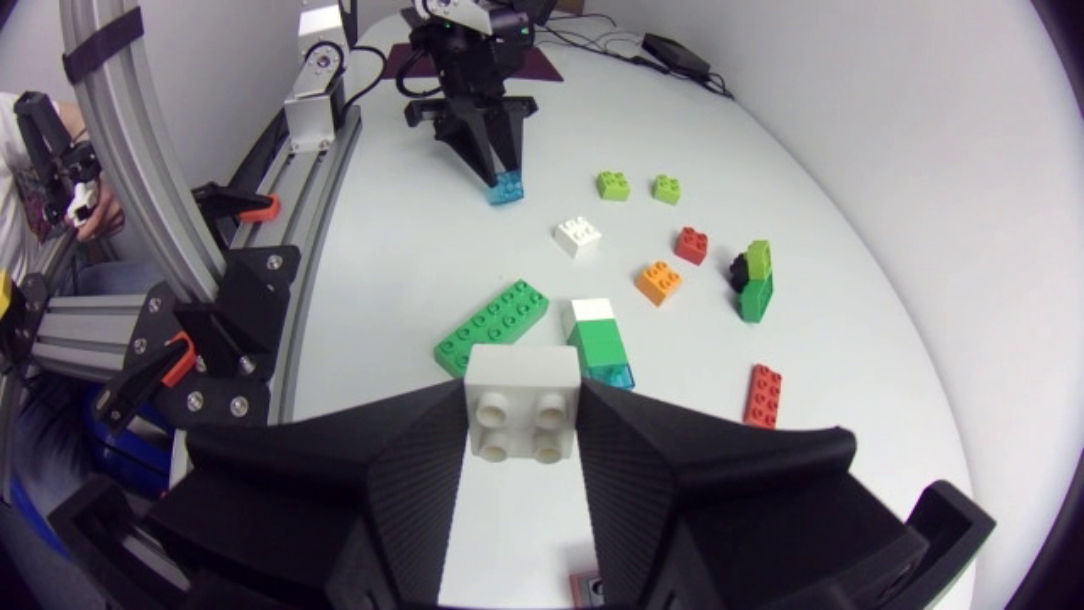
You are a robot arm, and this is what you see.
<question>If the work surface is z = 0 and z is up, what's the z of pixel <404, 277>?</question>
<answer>~0.0in</answer>
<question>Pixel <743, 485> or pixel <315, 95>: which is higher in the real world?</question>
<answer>pixel <743, 485></answer>
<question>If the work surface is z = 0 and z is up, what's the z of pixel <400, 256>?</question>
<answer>~0.0in</answer>
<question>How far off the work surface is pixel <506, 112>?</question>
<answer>~3.1in</answer>
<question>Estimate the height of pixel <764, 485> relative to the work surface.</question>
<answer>~8.6in</answer>
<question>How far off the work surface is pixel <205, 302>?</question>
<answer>~3.8in</answer>
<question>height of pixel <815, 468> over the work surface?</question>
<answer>~8.7in</answer>
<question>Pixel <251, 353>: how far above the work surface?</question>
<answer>~1.9in</answer>
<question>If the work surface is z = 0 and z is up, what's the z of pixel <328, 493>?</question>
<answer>~8.3in</answer>
